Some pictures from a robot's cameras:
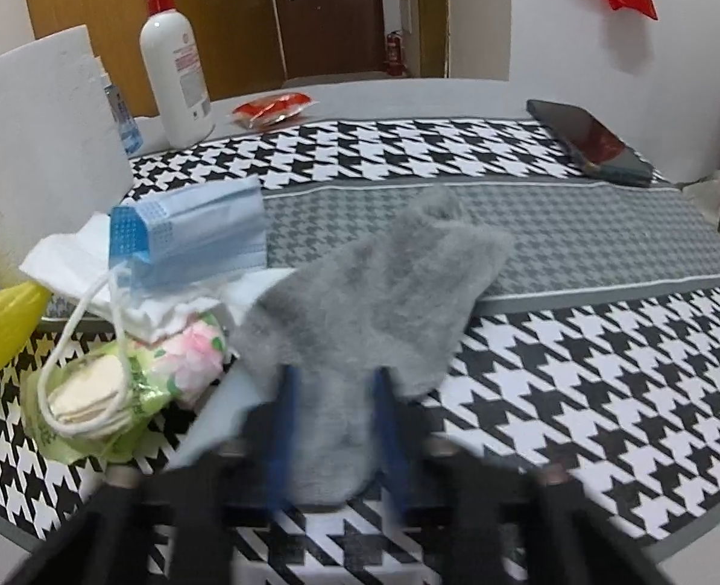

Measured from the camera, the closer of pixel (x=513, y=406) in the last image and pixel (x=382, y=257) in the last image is pixel (x=513, y=406) in the last image.
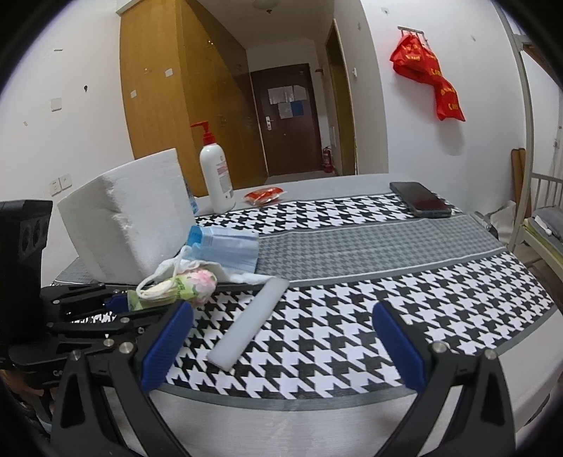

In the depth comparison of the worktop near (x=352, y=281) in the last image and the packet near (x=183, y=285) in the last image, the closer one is the packet.
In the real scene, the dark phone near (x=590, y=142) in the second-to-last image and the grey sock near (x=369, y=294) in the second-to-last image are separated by 26.9 cm, point to point.
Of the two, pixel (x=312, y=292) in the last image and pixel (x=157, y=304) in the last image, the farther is pixel (x=312, y=292) in the last image.
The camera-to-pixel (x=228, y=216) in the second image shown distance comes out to 42.8 cm.
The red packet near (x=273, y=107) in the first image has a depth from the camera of 32.0 cm.
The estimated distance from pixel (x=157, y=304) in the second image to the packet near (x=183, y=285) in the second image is 2.8 cm.
